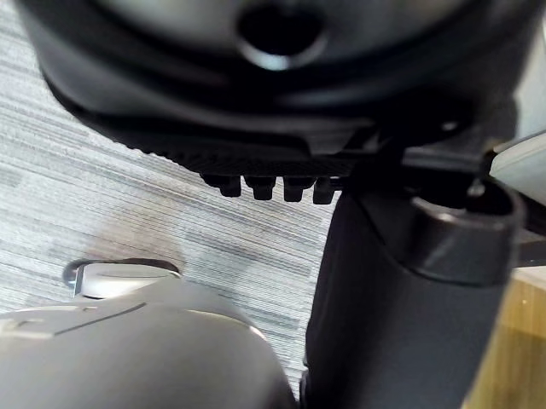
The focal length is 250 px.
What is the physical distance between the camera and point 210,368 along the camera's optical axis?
8.8 cm

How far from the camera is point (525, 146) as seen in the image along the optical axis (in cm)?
56.0

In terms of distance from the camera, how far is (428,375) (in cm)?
4.2

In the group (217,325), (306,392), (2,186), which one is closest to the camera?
(306,392)

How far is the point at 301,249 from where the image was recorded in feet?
1.965

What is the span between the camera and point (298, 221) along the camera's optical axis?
0.606 m

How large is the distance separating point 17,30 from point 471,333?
833 millimetres

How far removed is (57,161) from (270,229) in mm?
437

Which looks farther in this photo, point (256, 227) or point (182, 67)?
point (256, 227)

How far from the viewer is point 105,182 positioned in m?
0.503

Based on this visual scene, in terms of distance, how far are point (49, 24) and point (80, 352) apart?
0.111 metres

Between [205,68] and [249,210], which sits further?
[249,210]

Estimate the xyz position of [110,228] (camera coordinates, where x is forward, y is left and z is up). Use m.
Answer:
(0.495, 0.338, -0.020)

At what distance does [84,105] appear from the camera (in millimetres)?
52

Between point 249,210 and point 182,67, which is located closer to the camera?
point 182,67

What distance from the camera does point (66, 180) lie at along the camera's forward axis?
48.5 cm

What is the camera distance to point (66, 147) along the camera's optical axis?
0.491 metres

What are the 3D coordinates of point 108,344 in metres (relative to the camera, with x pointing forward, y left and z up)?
(0.106, 0.073, -0.052)

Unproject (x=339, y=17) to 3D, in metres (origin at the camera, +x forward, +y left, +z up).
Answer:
(0.036, -0.008, 0.029)

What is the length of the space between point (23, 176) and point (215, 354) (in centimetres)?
60.1

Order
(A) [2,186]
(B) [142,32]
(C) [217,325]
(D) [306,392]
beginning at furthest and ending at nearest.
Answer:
(A) [2,186]
(C) [217,325]
(D) [306,392]
(B) [142,32]

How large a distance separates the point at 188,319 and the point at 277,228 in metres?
0.457

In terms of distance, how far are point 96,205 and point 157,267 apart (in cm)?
16.7
